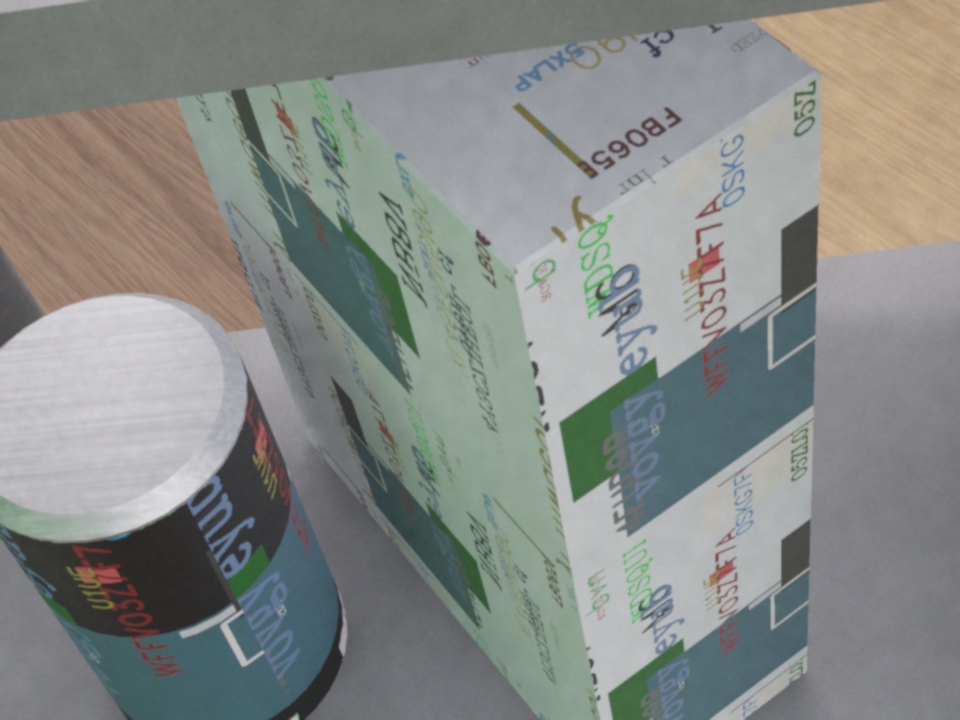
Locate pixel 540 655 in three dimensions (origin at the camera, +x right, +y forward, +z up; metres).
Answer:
(0.014, 0.418, -0.069)

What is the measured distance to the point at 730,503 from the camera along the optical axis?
1.215ft

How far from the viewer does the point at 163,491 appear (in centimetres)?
37.7

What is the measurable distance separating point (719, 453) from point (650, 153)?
0.294 feet

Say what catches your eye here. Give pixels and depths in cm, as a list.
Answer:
- can (163, 514): 37.7 cm

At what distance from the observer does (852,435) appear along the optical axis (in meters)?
0.50

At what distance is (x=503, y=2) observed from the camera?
8.10 inches

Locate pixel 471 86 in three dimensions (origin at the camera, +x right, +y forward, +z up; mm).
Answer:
(-1, 296, 45)

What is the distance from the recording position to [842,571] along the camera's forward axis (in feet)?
1.57

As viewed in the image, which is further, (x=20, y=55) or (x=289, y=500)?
(x=289, y=500)

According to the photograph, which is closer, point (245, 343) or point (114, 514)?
point (114, 514)

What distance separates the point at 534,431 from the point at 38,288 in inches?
28.93

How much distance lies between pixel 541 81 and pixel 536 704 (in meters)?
0.21

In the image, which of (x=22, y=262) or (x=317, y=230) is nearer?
(x=317, y=230)

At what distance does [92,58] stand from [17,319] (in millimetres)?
614

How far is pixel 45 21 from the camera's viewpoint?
0.671 ft

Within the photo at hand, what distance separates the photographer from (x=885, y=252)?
53.9 centimetres

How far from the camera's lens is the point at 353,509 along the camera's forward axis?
1.678 feet
